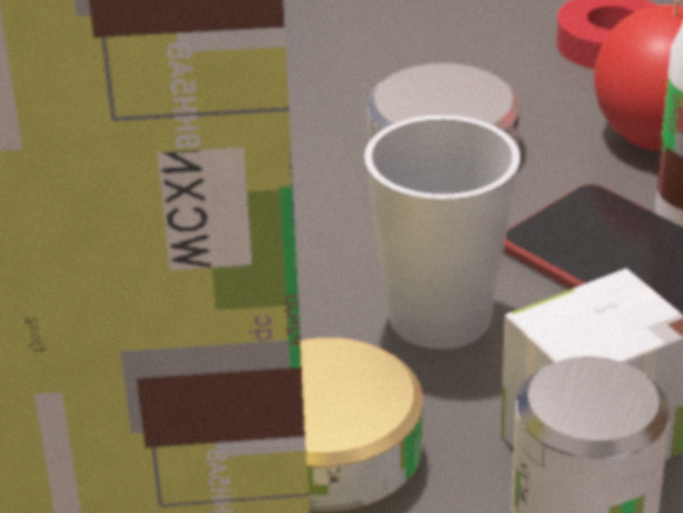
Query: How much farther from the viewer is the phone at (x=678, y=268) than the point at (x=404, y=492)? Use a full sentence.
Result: The offset in depth of the phone at (x=678, y=268) relative to the point at (x=404, y=492) is 115 millimetres.
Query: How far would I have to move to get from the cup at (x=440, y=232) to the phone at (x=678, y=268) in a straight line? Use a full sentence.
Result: The straight-line distance between the cup at (x=440, y=232) and the phone at (x=678, y=268) is 152 millimetres.
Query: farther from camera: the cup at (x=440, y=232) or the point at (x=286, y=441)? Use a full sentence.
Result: Of the cup at (x=440, y=232) and the point at (x=286, y=441), the camera is farther from the cup at (x=440, y=232).
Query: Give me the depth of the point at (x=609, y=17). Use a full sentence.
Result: The picture puts the point at (x=609, y=17) at a depth of 1074 millimetres.
